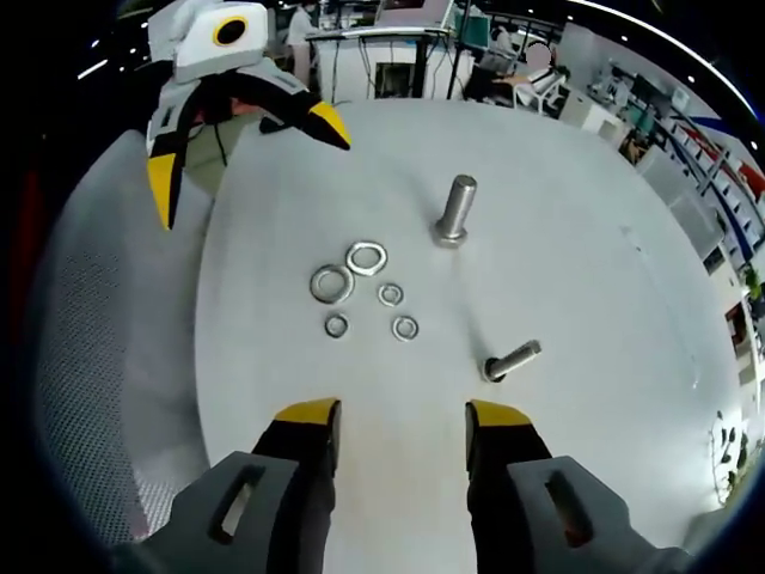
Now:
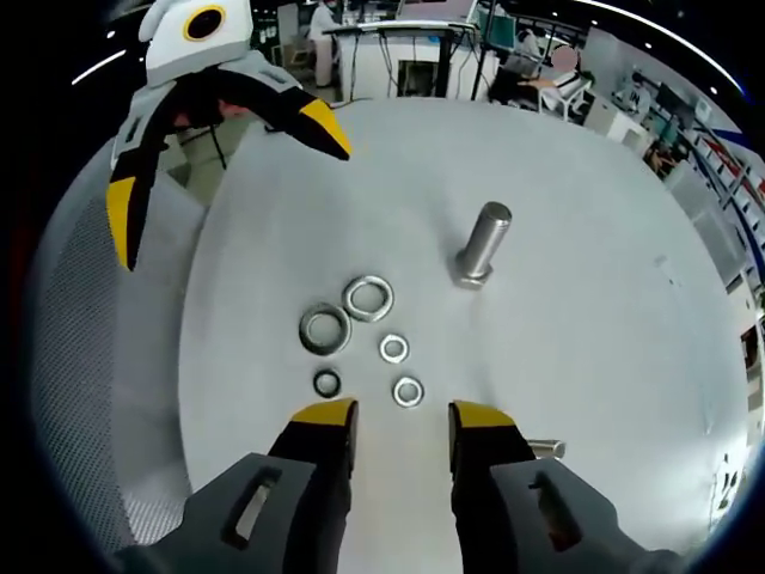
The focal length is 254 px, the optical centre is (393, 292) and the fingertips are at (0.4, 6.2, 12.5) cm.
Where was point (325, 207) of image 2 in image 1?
[324, 191]
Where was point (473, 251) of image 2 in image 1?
[449, 216]
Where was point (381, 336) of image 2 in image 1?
[379, 286]
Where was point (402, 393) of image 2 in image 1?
[399, 329]
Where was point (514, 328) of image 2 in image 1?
[490, 277]
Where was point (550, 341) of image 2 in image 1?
[522, 288]
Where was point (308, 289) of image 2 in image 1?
[313, 255]
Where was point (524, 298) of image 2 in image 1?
[496, 255]
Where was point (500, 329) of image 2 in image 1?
[477, 278]
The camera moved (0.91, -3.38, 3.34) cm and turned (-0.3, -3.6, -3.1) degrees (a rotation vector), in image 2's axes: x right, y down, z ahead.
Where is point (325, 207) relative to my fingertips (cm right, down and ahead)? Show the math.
Match in image 1: (324, 191)
Lens distortion: too large to triangulate
Depth ≈ 21.3 cm
Right of the camera ≈ -6.1 cm
Down from the camera ≈ -7.6 cm
Offset = (right, down, depth) - fingertips = (-6.1, -7.6, 21.3) - (0.4, 6.2, 12.5) = (-6.5, -13.8, 8.8) cm
Between the fingers? no
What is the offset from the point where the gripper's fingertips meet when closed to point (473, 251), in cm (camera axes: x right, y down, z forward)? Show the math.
Match in image 1: (449, 216)
Lens distortion: too large to triangulate
Depth ≈ 15.3 cm
Right of the camera ≈ 5.1 cm
Down from the camera ≈ -2.5 cm
Offset = (right, down, depth) - fingertips = (5.1, -2.5, 15.3) - (0.4, 6.2, 12.5) = (4.7, -8.7, 2.8) cm
Between the fingers? no
